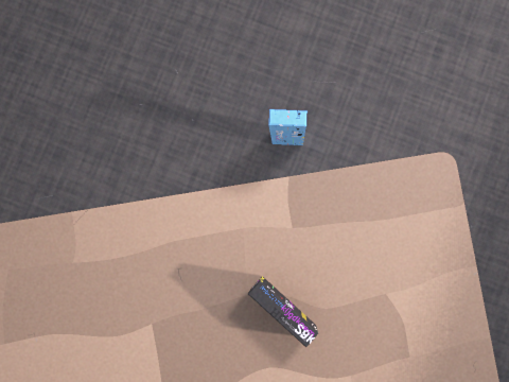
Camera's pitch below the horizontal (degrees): 84 deg
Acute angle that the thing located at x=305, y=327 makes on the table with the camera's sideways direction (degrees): 42 deg
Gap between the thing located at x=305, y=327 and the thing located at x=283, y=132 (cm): 10 cm
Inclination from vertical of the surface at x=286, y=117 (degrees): 89 deg
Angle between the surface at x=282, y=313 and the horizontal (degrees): 0 deg
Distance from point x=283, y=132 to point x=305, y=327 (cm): 13 cm
